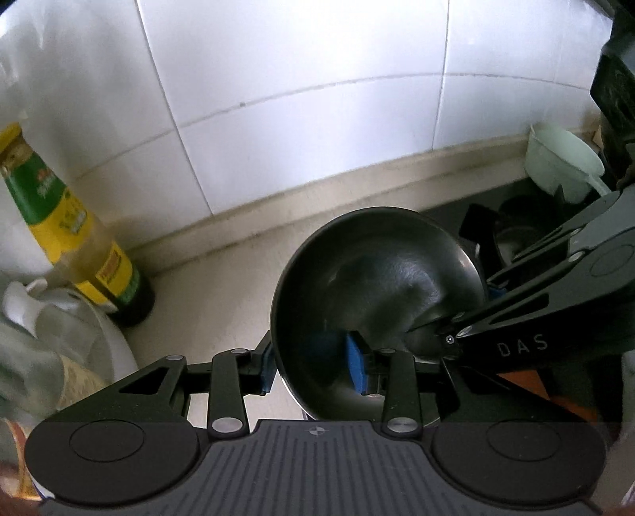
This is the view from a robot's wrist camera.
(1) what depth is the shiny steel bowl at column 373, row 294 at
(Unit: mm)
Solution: roughly 156 mm
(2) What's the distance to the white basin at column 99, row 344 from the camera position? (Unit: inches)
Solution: roughly 8.7 in
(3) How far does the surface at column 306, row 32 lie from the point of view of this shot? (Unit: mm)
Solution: roughly 200 mm
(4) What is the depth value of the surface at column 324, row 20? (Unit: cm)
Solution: roughly 19.5 cm
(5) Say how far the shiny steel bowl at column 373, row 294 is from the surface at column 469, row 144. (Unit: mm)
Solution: roughly 370 mm
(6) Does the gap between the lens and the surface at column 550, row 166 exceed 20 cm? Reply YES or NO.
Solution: YES
